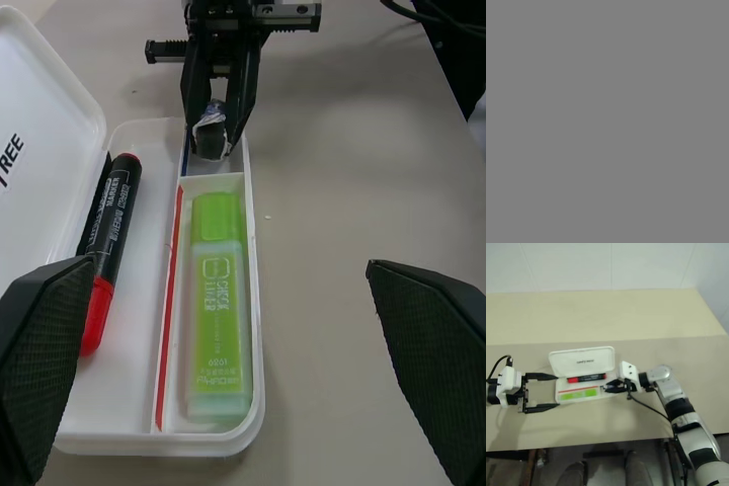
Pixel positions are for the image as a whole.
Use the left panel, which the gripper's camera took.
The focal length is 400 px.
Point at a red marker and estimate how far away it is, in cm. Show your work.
Position in the image: (106, 243)
Edges: (88, 250), (121, 259)
Size in the image = √((121 - 88)² + (259 - 250)²) = 34 px
True size ≈ 1.7 cm
Distance from the camera = focal length · true size / size in the image = 400 · 1.7 / 34 = 20.0 cm
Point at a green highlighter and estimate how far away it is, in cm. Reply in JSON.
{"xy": [216, 305], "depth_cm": 17.5}
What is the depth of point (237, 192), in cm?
21.7
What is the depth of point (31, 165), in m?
0.182
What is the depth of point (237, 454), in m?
0.142
